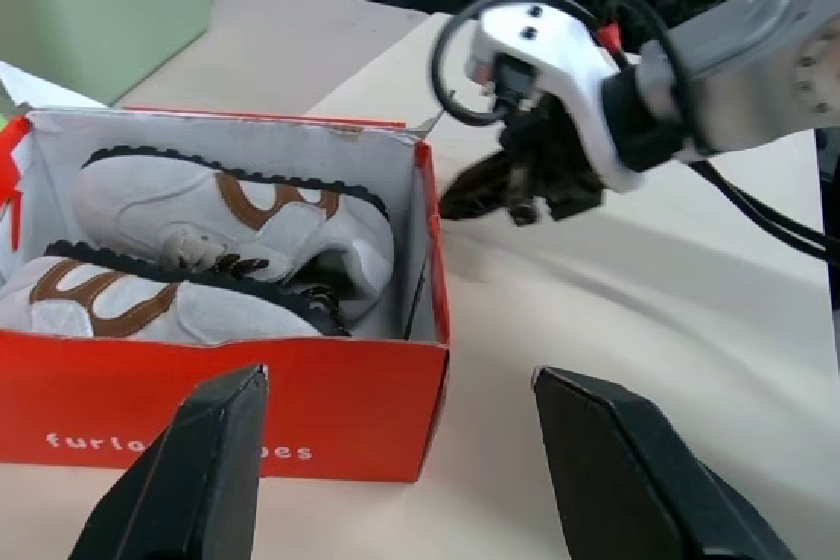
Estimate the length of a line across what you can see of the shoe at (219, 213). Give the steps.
True span ≈ 14.6 cm
Endpoints: (81, 174), (392, 263)
Span in pixels = √((392 - 81)² + (263 - 174)²) = 323 px
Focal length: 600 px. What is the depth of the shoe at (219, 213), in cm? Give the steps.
Depth = focal length × true span / span in pixels = 600 × 14.6 / 323 = 27.1 cm
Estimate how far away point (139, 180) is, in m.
0.26
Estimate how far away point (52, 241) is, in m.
0.29
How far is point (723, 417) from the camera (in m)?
0.28
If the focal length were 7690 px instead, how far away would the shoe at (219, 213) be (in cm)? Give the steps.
Depth = focal length × true span / span in pixels = 7690 × 14.6 / 323 = 347.6 cm
